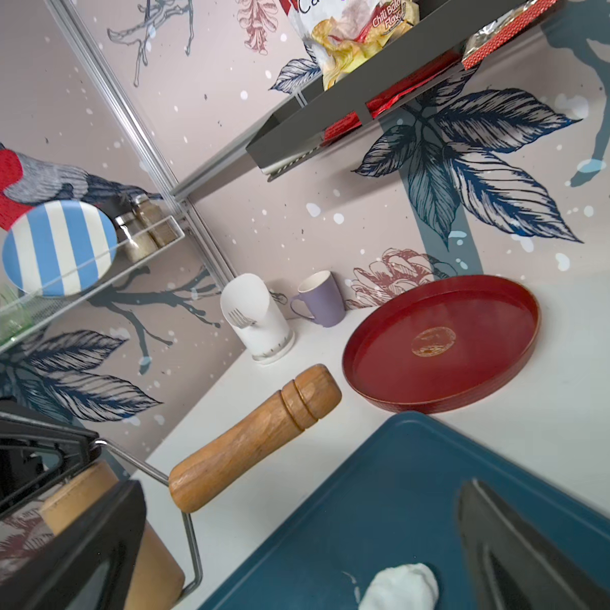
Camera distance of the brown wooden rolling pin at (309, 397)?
0.198 m
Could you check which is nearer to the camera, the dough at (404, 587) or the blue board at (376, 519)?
the dough
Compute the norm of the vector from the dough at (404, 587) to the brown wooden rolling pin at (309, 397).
0.210 m
